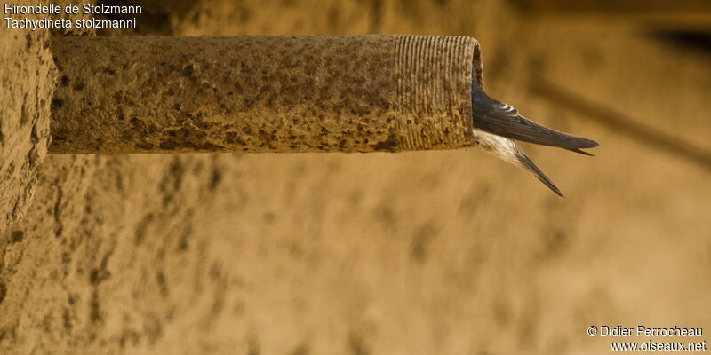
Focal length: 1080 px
The spot at pixel x=194, y=47 is less than 10 inches from camera, true? Return JSON. Answer: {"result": false}
farther from camera: the spot at pixel x=61, y=277 than the spot at pixel x=164, y=71? Return JSON. Answer: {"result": true}
Please report the distance between the lens and the spot at pixel x=297, y=53. (Unit: inches) Return JSON. Answer: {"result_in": 21.4}
From where this photo was taken, how far away is the bird located at x=514, y=129, in inches? Return JSON. Answer: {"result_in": 20.8}
Say how far the bird located at x=514, y=129 is from the spot at pixel x=297, y=53. (Unit: inches) Return JSON. Answer: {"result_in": 4.5}
distance the spot at pixel x=164, y=71 and the spot at pixel x=194, y=47
(Unit: inches) Return JSON. Answer: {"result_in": 0.8}
